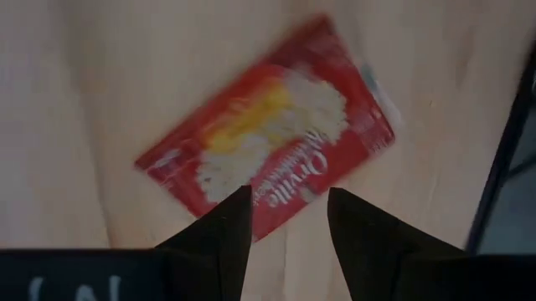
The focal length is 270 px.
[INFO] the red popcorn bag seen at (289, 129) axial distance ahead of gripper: 3.6in.
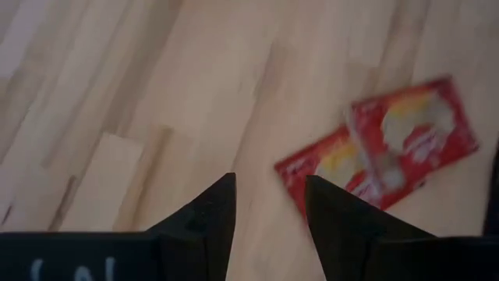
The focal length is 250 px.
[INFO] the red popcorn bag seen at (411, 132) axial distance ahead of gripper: 7.4in.
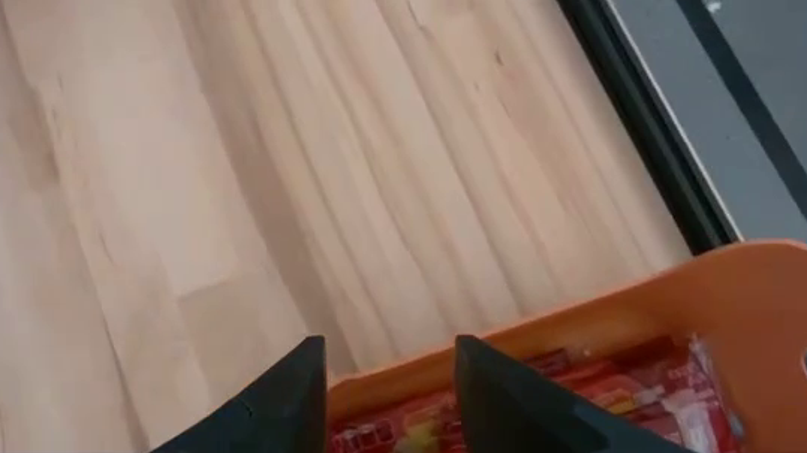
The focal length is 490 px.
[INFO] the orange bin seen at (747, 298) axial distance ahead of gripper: 5.1in.
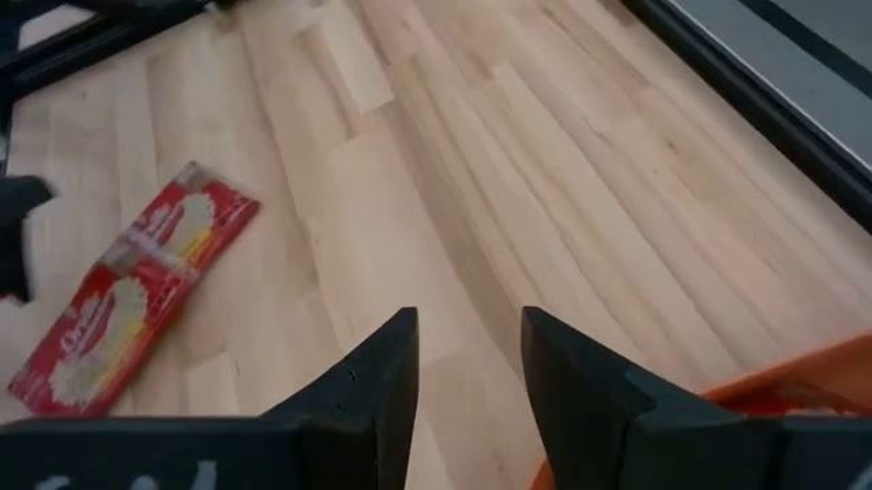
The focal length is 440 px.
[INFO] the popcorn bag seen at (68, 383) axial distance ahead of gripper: 8.5in.
